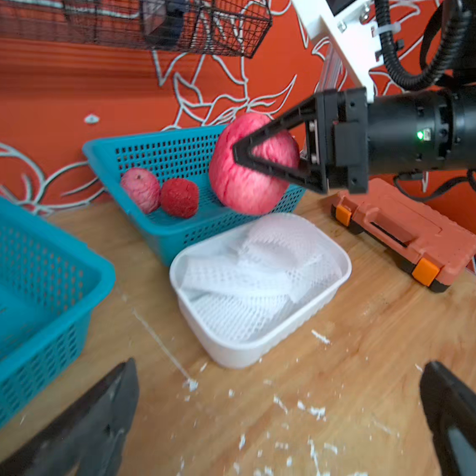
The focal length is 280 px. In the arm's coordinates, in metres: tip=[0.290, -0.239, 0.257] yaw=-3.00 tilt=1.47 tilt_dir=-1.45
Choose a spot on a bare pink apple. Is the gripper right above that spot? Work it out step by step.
Bare pink apple: pixel (252, 190)
Spot straight below the gripper: below the picture
Error right in the picture ≈ -0.019 m
Error up in the picture ≈ 0.153 m
Picture right, in the arm's axes = (cos(yaw), sin(yaw)) = (cos(-3.00), sin(-3.00)) = (-0.990, -0.141)
Picture up, in the arm's axes = (-sin(yaw), cos(yaw)) = (0.141, -0.990)
Move = error right × picture right + error up × picture up = -0.019 × (-0.990, -0.141) + 0.153 × (0.141, -0.990) = (0.040, -0.149) m
New position = tip + move = (0.290, -0.239) + (0.040, -0.149) = (0.330, -0.388) m
Distance to move = √(0.040² + (-0.149)²) = 0.154 m
Lined up (within 0.02 m)? 0.154 ≥ 0.02, so no
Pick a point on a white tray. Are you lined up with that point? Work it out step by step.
White tray: pixel (243, 355)
Spot straight below the gripper: below the picture
Error right in the picture ≈ -0.003 m
Error up in the picture ≈ 0.128 m
Picture right, in the arm's axes = (cos(yaw), sin(yaw)) = (cos(-3.00), sin(-3.00)) = (-0.990, -0.141)
Picture up, in the arm's axes = (-sin(yaw), cos(yaw)) = (0.141, -0.990)
Move = error right × picture right + error up × picture up = -0.003 × (-0.990, -0.141) + 0.128 × (0.141, -0.990) = (0.021, -0.126) m
New position = tip + move = (0.290, -0.239) + (0.021, -0.126) = (0.311, -0.365) m
Distance to move = √(0.021² + (-0.126)²) = 0.128 m
Lined up (within 0.02 m)? 0.128 ≥ 0.02, so no
